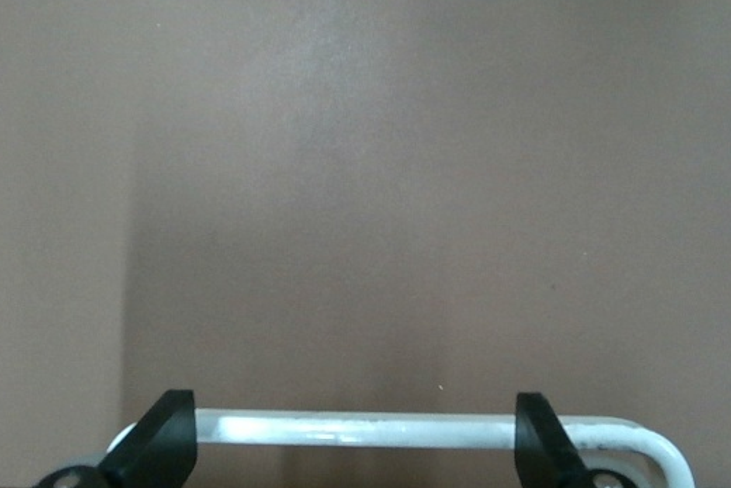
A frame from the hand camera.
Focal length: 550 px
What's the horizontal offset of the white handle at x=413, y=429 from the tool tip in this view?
The left/right displacement of the white handle at x=413, y=429 relative to the tool tip is 1.8 centimetres right.
